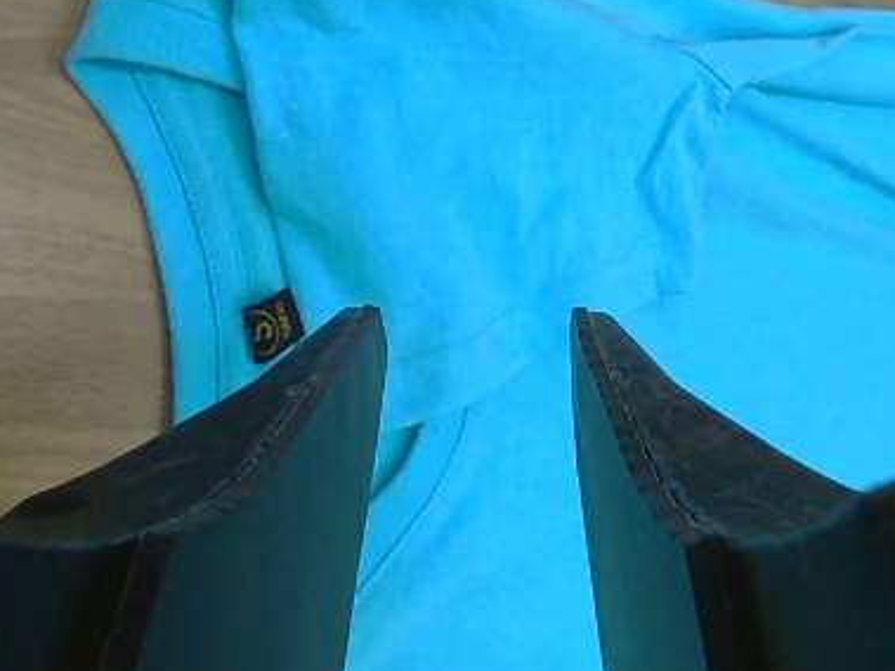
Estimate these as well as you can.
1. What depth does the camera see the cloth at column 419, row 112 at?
Approximately 11.3 in
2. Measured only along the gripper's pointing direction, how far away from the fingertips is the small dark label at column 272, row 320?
Approximately 2.4 in
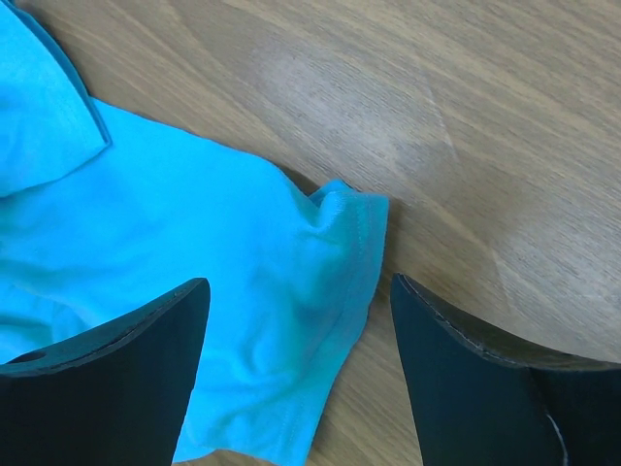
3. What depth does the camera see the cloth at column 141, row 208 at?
Approximately 9.0 in
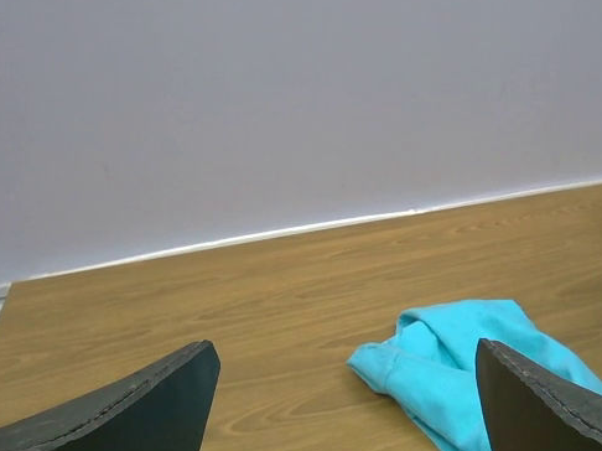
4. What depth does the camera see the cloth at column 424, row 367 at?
Approximately 17.7 in
